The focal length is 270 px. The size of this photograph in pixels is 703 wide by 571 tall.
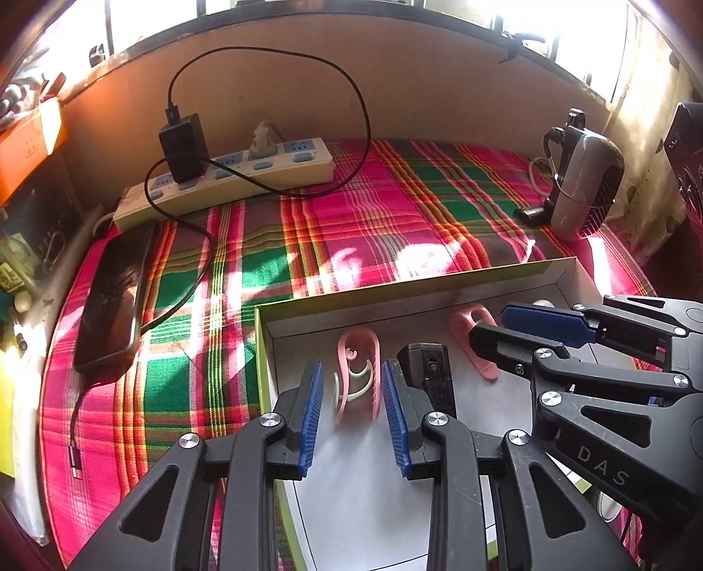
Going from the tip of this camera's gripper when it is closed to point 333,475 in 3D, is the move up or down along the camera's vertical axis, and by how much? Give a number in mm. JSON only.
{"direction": "down", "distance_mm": 53}

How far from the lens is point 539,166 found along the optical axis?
36.0 centimetres

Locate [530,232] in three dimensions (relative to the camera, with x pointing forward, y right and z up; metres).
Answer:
(0.237, 0.191, 0.070)

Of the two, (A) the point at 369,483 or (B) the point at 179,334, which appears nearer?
(A) the point at 369,483

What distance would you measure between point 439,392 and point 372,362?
0.123 ft

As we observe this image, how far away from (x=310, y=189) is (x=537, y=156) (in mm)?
476

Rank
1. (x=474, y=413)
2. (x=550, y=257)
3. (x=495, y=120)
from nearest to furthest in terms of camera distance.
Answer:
(x=474, y=413), (x=550, y=257), (x=495, y=120)

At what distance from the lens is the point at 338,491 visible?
0.109 metres

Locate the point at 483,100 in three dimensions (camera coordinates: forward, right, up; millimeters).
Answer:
(307, 209, 314)

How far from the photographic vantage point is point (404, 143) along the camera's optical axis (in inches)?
13.49

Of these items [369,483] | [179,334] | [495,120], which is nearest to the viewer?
[369,483]

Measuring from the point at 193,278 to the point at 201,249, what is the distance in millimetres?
34

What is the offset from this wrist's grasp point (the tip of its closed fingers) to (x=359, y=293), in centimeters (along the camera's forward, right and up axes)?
(0.8, 0.4, 3.7)

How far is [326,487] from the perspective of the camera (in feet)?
0.359

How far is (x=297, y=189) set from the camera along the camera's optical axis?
10.08 inches

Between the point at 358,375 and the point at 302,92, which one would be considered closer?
the point at 358,375

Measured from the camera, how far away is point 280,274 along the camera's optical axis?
0.610ft

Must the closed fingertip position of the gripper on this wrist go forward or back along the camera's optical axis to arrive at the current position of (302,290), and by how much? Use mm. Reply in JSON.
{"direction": "forward", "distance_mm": 49}

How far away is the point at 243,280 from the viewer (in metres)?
0.183

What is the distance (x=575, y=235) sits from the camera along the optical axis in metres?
0.214

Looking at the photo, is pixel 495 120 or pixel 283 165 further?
pixel 495 120

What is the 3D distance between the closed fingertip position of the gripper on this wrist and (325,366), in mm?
22

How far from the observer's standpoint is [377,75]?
26.9 cm

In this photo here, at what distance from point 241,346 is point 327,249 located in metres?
0.094

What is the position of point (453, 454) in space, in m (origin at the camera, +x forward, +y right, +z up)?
(0.061, 0.028, -0.042)

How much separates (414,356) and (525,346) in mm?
55

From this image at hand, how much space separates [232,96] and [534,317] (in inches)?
15.23
